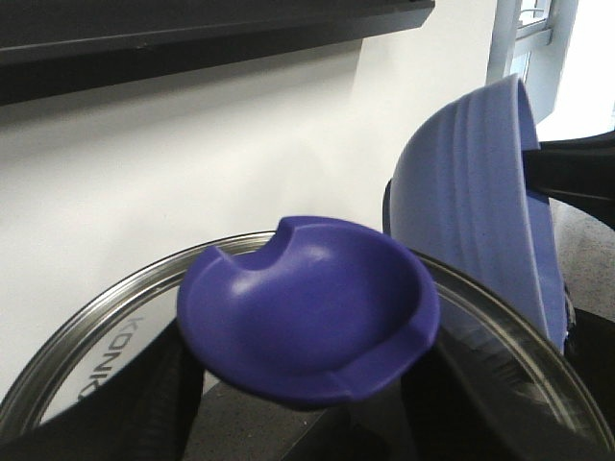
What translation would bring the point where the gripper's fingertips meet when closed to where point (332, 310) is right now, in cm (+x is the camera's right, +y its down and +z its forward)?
(0.7, -0.8, 0.2)

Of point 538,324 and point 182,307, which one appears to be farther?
point 538,324

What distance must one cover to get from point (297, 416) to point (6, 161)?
301mm

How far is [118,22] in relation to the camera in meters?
0.228

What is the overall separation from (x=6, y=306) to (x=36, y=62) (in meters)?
0.153

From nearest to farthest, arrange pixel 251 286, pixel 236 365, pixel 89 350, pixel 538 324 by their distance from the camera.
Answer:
pixel 236 365 → pixel 251 286 → pixel 89 350 → pixel 538 324

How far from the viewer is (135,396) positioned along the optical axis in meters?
0.092

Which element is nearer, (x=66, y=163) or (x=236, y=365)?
(x=236, y=365)

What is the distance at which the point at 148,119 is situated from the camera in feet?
1.036

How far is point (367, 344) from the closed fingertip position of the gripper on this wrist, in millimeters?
16

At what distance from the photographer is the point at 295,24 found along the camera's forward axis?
1.030ft

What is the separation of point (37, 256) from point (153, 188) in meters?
0.084

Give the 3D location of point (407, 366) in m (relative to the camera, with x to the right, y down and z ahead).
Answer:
(0.020, 0.031, 0.096)

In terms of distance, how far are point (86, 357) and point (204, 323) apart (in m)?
0.072

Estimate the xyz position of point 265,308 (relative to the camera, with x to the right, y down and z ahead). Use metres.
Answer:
(-0.010, 0.024, 0.117)

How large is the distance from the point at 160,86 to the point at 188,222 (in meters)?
0.105

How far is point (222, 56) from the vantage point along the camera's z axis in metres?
0.278

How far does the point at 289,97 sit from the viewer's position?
1.390 ft

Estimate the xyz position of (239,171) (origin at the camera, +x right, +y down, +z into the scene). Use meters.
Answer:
(-0.058, -0.034, 0.398)

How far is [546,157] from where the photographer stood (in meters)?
0.308

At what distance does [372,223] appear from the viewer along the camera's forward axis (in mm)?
612

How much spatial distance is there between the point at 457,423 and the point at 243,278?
0.197 ft

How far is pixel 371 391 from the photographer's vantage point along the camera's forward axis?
91mm

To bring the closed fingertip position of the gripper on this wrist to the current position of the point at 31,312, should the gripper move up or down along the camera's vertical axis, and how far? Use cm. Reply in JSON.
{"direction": "down", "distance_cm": 2.8}

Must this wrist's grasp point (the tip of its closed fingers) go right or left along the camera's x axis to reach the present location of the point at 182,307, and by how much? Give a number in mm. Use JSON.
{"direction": "left", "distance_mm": 28}

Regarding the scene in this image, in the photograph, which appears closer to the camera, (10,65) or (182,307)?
(182,307)

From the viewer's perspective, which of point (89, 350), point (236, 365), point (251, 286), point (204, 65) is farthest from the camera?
point (204, 65)
